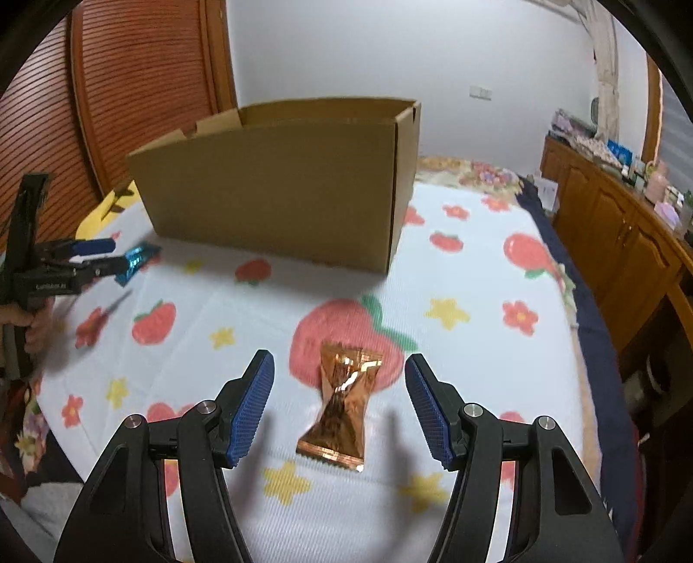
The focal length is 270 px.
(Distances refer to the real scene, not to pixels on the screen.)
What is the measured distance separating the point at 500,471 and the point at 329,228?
0.19 meters

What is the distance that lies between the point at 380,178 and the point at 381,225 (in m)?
0.04

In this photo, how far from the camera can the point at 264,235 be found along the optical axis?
0.23m

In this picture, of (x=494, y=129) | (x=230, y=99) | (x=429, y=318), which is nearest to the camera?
(x=429, y=318)

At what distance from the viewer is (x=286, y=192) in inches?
7.45

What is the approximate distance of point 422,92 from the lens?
1487mm

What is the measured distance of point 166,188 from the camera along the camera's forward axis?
0.22m

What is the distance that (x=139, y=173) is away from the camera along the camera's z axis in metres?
0.22

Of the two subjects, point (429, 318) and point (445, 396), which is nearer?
point (445, 396)

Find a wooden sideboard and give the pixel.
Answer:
(615, 226)

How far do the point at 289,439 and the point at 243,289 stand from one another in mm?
130

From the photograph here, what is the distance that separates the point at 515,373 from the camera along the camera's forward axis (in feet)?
0.47

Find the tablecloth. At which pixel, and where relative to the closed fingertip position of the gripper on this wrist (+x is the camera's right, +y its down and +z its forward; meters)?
[477, 281], offset (0.117, -0.041, 0.079)

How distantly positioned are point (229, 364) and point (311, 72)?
219.0cm

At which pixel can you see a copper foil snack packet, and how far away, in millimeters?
(342,406), 128 millimeters

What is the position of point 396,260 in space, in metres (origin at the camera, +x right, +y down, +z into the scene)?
(0.051, -0.023, 0.231)

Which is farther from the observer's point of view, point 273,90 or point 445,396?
point 273,90

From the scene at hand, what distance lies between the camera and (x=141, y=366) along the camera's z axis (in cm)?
15.8

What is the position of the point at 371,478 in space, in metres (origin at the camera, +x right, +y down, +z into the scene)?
(0.016, 0.097, 0.110)

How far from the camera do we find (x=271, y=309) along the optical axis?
0.650ft

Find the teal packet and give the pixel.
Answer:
[137,257]
